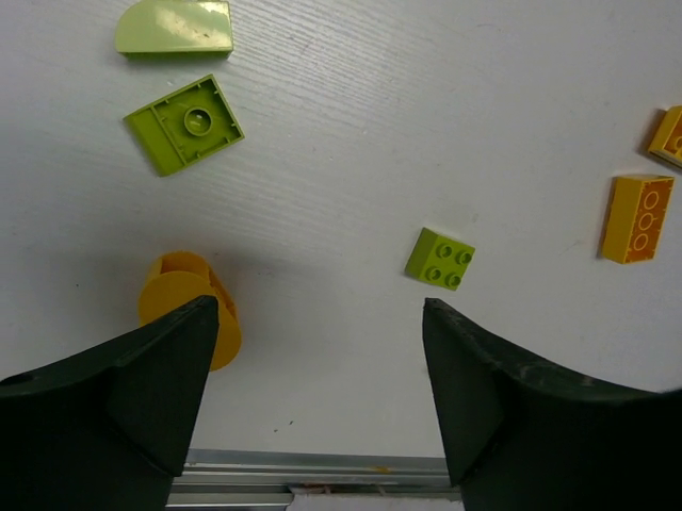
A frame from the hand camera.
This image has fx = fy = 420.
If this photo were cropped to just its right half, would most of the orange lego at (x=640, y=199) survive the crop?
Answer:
yes
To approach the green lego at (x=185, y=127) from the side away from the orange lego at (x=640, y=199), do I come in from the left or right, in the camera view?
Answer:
left
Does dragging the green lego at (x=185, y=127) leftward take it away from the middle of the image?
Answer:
yes
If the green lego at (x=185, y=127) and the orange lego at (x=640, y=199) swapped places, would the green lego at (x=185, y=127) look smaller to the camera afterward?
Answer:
yes
